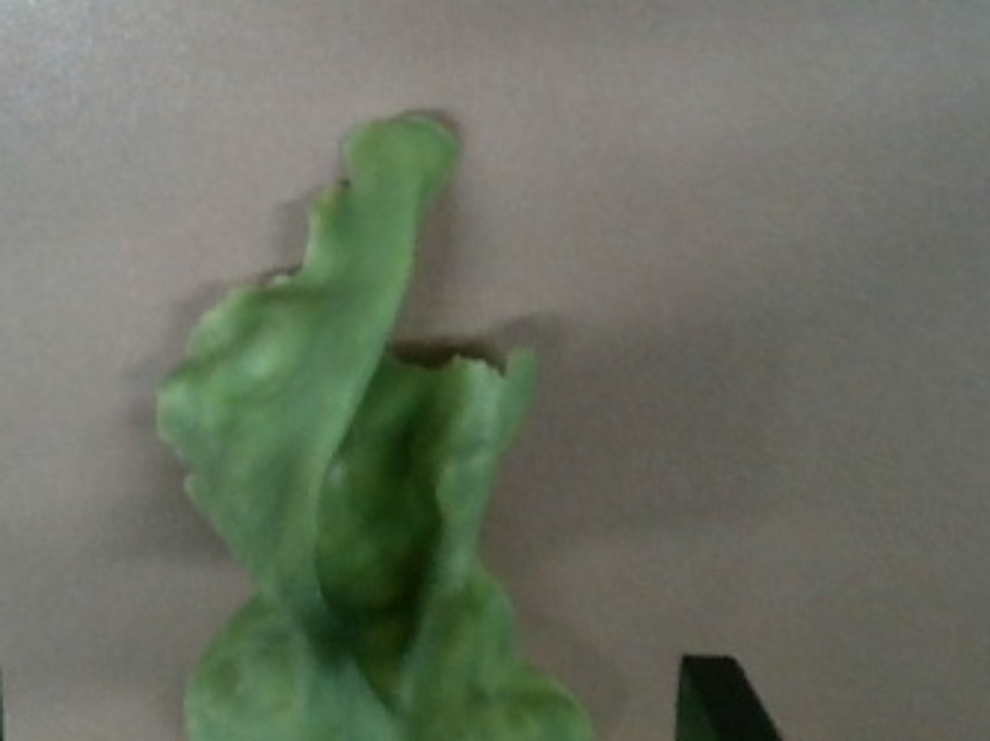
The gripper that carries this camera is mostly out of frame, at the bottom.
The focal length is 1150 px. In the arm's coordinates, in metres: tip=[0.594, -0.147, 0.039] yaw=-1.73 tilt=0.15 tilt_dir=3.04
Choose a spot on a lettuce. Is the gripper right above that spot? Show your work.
Lettuce: pixel (360, 532)
Spot straight below the gripper: (346, 634)
Error right in the image ≈ 0.003 m
Error up in the image ≈ 0.016 m
Image right, in the arm's axes = (cos(yaw), sin(yaw)) = (cos(-1.73), sin(-1.73)) = (-0.159, -0.987)
Image up, in the arm's axes = (-sin(yaw), cos(yaw)) = (0.987, -0.159)
Move = error right × image right + error up × image up = 0.003 × (-0.159, -0.987) + 0.016 × (0.987, -0.159) = (0.015, -0.006) m
New position = tip + move = (0.594, -0.147) + (0.015, -0.006) = (0.609, -0.153) m
Distance to move = √(0.015² + (-0.006)²) = 0.016 m
Lined up (within 0.02 m)? 0.016 < 0.02, so yes
